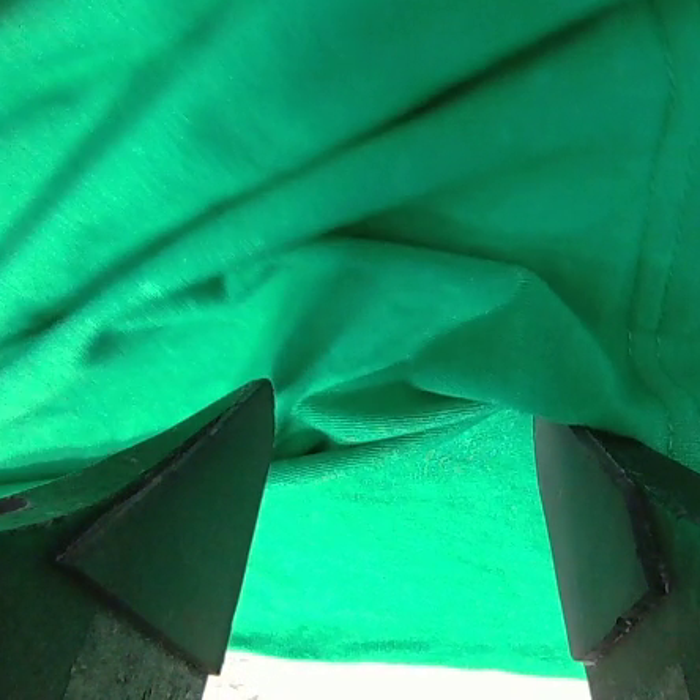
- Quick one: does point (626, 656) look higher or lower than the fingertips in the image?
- Lower.
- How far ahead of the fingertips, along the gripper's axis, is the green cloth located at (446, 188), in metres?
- Roughly 0.008 metres.
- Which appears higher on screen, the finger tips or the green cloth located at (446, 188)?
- The green cloth located at (446, 188).
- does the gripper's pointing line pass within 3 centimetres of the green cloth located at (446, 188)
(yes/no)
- no
